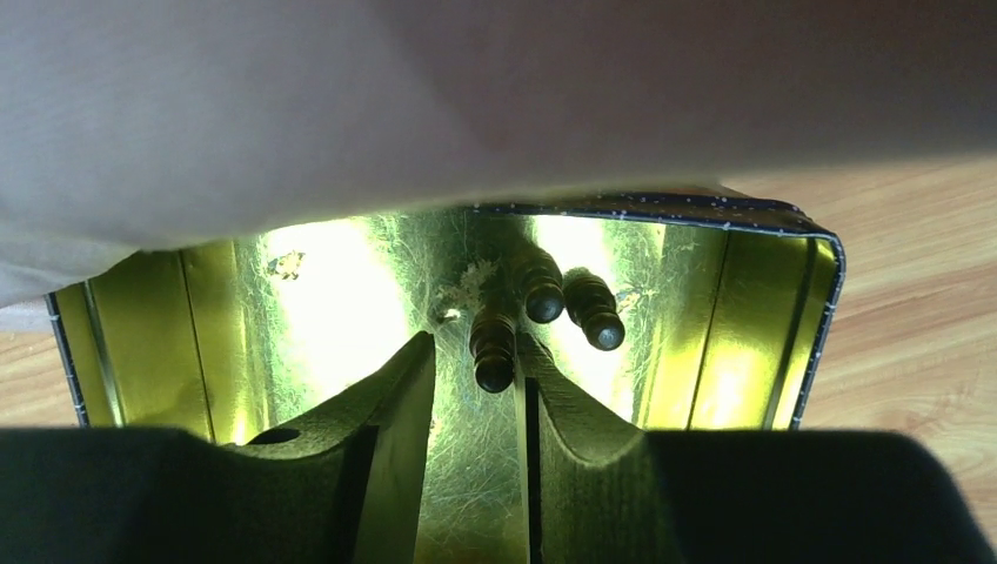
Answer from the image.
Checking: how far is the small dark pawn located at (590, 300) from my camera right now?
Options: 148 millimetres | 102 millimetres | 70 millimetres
148 millimetres

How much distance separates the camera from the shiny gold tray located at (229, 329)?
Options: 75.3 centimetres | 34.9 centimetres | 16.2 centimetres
16.2 centimetres

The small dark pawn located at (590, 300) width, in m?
0.014 metres.

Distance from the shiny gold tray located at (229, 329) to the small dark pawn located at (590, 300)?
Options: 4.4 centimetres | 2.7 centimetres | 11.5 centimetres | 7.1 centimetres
11.5 centimetres

